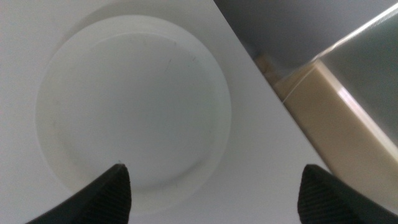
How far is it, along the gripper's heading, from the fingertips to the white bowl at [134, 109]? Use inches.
Roughly 6.2 inches.
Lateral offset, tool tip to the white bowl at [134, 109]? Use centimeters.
6.9 centimeters left.
